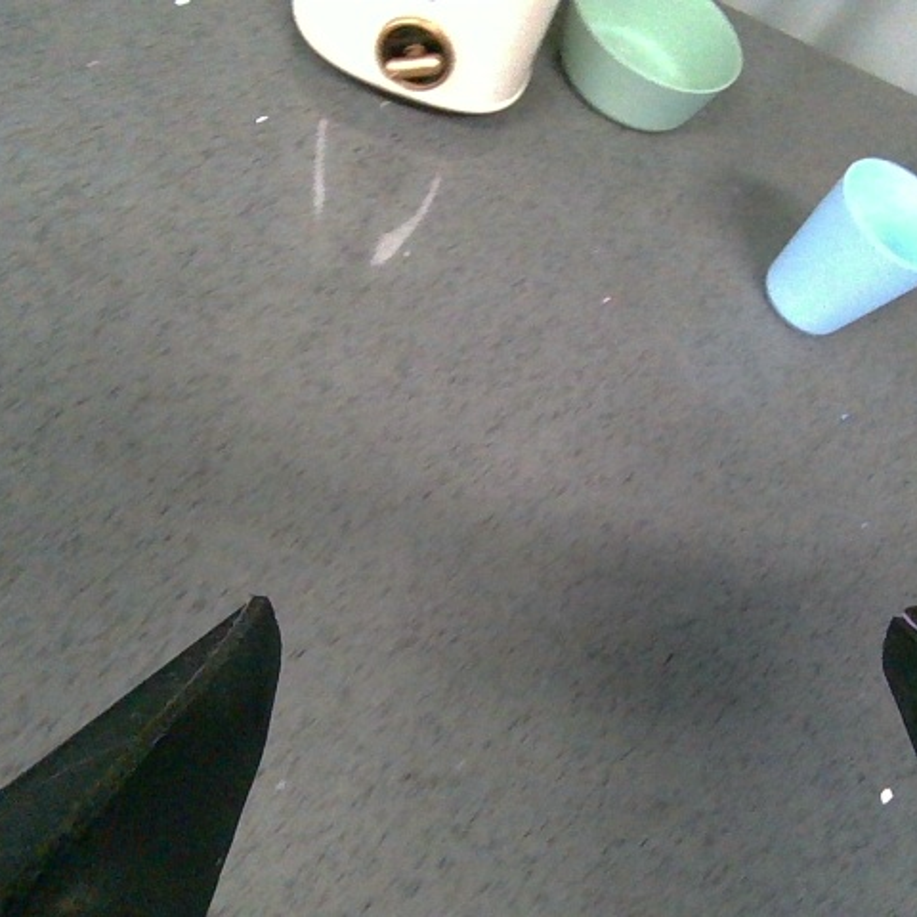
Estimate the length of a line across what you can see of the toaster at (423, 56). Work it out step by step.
True size ≈ 11.2 cm
Endpoints: (321, 56), (535, 56)
Apparent size = 535 − 321 = 214 px
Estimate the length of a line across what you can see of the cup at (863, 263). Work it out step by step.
True size ≈ 6.3 cm
Endpoints: (826, 197), (885, 302)
Apparent size = √((885 − 826)² + (302 − 197)²) = 120 px
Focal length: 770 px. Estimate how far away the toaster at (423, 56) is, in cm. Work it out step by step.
Distance from the camera = focal length × true size ÷ apparent size = 770 × 11.2 ÷ 214 = 40.3 cm
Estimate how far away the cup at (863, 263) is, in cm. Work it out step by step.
Distance from the camera = focal length × true size ÷ apparent size = 770 × 6.3 ÷ 120 = 40.4 cm
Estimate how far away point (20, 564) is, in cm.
26.3
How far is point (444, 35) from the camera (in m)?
0.368
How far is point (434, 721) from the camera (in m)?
0.290
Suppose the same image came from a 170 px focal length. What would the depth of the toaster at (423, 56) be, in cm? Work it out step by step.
Distance from the camera = focal length × true size ÷ apparent size = 170 × 11.2 ÷ 214 = 8.9 cm
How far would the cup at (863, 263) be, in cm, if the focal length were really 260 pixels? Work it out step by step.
Distance from the camera = focal length × true size ÷ apparent size = 260 × 6.3 ÷ 120 = 13.7 cm
